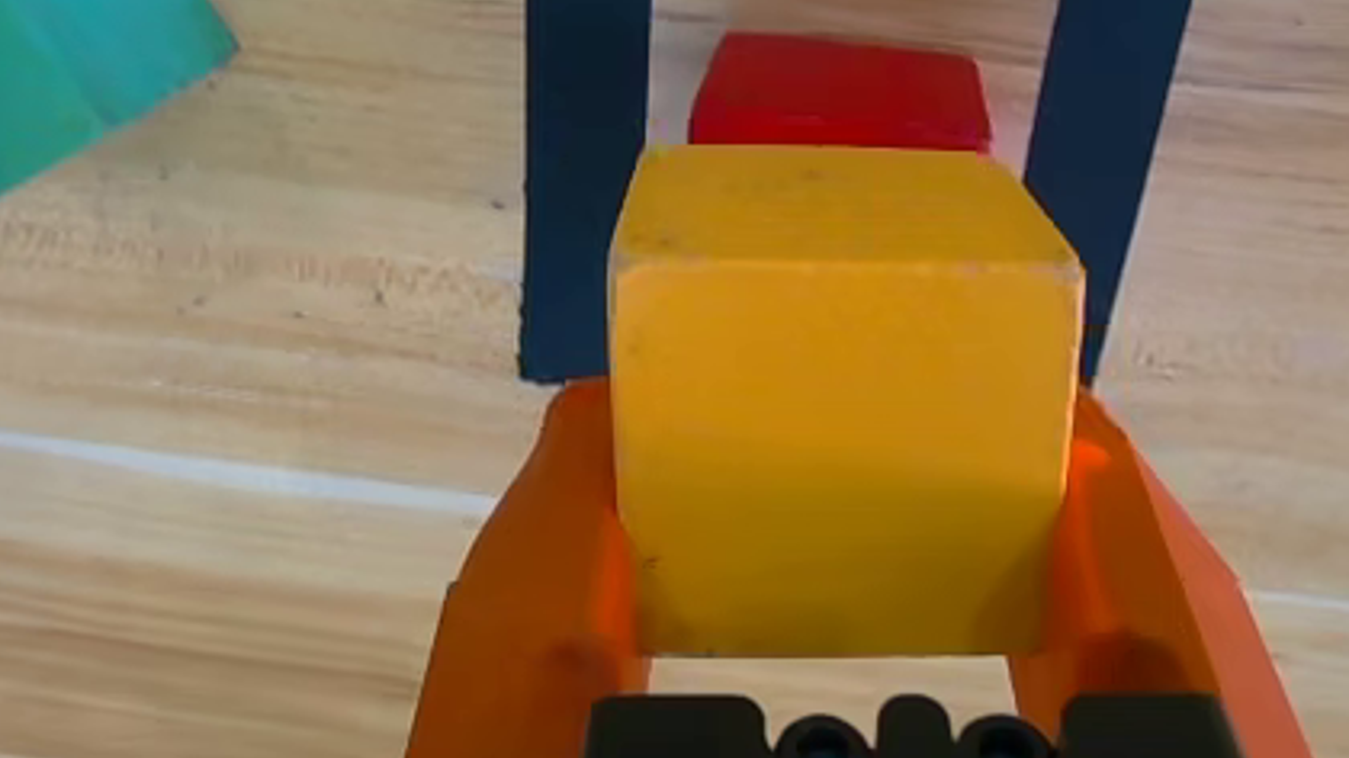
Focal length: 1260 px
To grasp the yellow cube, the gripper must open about 4.2 centimeters.
